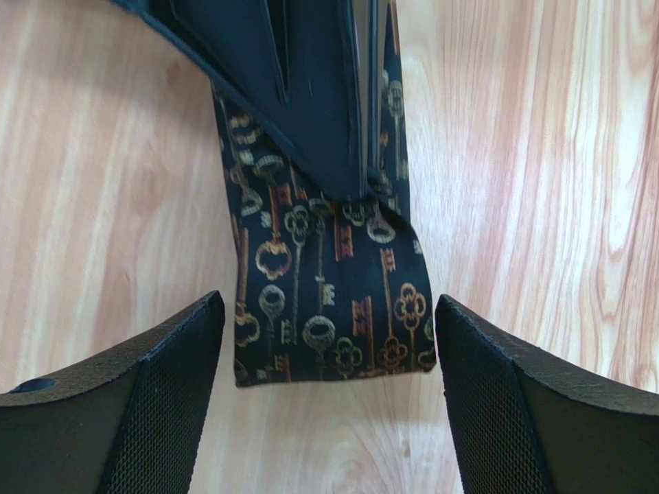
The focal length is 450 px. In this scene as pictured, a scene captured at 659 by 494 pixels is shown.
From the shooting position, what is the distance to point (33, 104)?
0.179m

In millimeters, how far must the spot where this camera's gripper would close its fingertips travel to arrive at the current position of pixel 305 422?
54

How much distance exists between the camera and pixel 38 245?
17.5 cm

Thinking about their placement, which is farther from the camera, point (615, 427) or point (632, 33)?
point (632, 33)

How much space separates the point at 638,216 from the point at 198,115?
181 millimetres

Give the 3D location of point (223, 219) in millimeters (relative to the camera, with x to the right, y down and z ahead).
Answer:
(-42, -11, 176)

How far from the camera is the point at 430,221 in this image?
6.94 inches

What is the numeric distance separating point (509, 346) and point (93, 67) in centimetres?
18.4

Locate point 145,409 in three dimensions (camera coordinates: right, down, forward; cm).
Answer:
(-3.6, 3.2, 8.7)

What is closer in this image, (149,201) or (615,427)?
(615,427)

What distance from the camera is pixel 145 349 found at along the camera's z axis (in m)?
0.095

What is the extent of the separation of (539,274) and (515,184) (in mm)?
37

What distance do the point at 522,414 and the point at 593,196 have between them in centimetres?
12.9

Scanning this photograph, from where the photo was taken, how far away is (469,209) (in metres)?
0.176

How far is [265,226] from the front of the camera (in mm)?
142

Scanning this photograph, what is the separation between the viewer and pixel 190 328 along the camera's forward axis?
114mm

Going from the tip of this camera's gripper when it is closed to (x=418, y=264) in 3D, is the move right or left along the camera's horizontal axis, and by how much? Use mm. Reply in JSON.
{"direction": "right", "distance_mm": 28}

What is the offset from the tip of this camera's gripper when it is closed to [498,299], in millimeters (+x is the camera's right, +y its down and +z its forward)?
(67, 0, 26)

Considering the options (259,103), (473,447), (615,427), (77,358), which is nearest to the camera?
(615,427)

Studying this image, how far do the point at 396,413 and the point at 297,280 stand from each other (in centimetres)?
7.4

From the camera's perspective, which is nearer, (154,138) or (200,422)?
(200,422)

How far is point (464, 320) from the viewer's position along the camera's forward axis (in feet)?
0.392

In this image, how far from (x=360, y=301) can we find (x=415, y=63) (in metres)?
0.105

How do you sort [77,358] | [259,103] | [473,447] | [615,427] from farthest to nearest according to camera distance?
[77,358] → [259,103] → [473,447] → [615,427]

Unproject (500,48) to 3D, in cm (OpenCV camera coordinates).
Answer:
(6.9, -8.1, 18.0)

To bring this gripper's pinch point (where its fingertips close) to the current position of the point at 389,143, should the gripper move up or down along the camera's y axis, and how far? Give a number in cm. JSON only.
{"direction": "up", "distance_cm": 5.4}

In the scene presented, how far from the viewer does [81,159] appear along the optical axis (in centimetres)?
17.7
